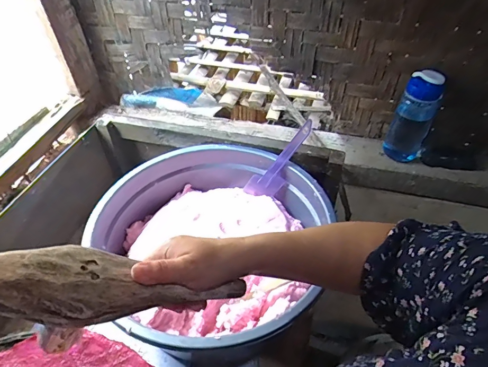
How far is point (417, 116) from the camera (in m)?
0.728
